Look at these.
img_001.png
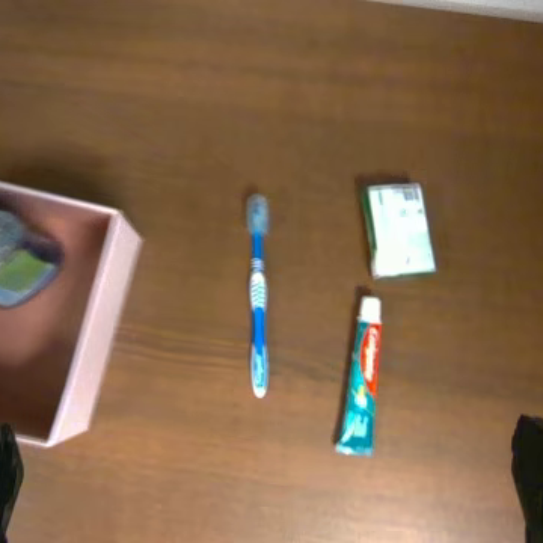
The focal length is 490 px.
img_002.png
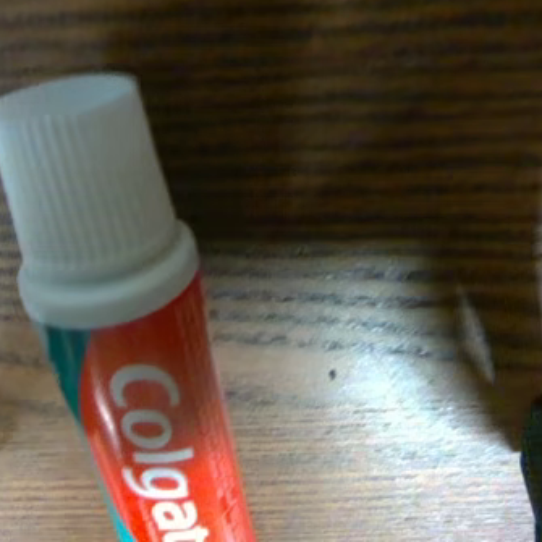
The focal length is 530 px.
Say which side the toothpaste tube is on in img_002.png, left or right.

left

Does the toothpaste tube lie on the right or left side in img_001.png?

right

